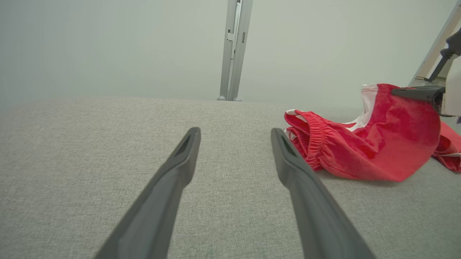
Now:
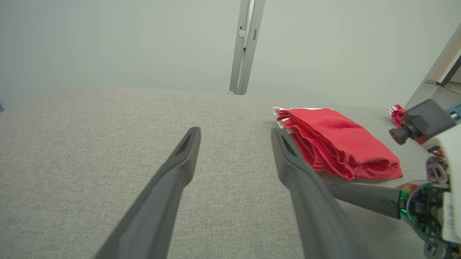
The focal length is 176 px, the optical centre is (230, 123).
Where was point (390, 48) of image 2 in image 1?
[380, 47]
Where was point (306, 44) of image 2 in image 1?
[296, 45]
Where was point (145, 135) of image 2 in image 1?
[123, 153]
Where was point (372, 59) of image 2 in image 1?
[363, 58]
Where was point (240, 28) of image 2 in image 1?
[228, 31]
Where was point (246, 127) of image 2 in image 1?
[235, 138]
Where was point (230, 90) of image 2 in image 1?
[221, 94]
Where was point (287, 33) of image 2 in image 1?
[276, 35]
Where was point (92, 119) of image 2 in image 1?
[66, 136]
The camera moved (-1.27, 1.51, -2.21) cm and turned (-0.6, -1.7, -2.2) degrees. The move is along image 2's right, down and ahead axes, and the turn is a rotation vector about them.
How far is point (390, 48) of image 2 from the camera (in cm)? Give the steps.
Same point in image 1: (380, 47)
Lens distortion: too large to triangulate
Depth ~ 75.2 cm
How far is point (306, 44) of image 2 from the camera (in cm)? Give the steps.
Same point in image 1: (296, 45)
Lens distortion: small
Without the rotation = (296, 45) rotated by (0.6, 1.7, 2.2) degrees = (305, 45)
Parallax in x = 305 - 306 = -1 px, too small to triangulate
Depth ~ 70.4 cm
